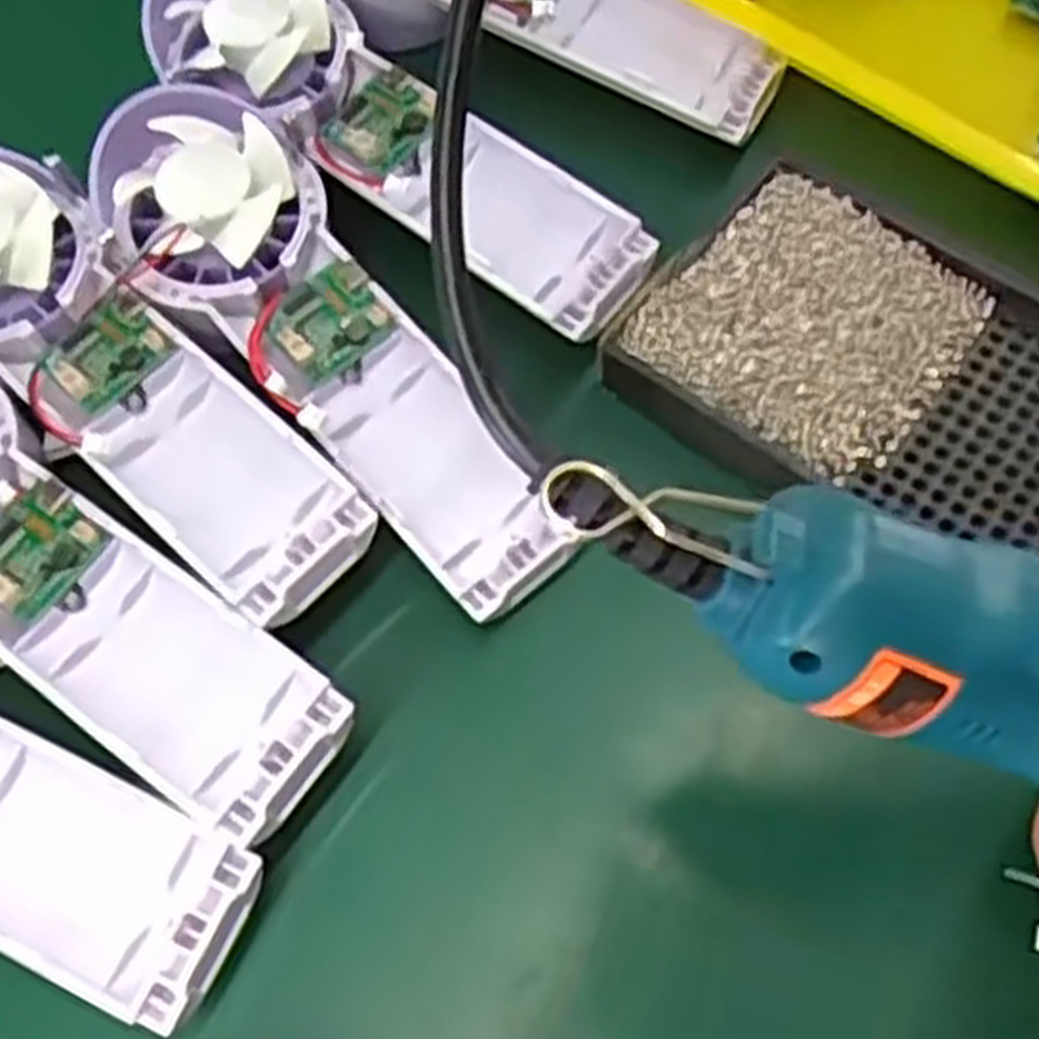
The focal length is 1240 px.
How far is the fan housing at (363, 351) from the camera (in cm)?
34.4
